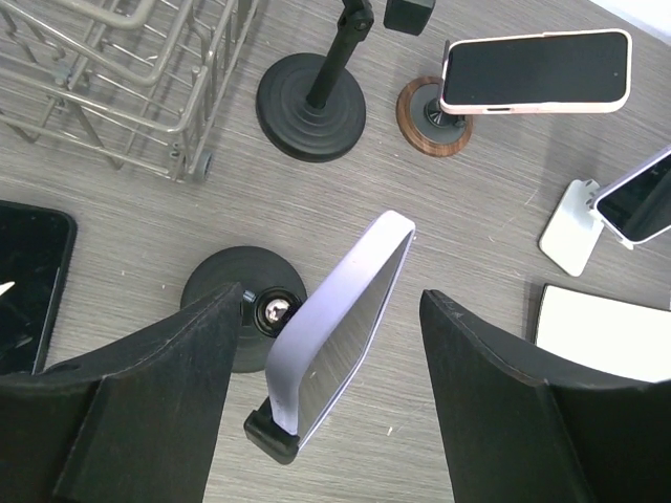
pixel of the empty black stand = 311,121
depth at the lavender phone @ 341,325 = 0.127 m.
estimated depth of the spot at 599,307 = 0.469 m.
deeper of the spot at 276,299 and the spot at 181,380 = The spot at 276,299.
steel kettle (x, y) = Steel kettle not found.
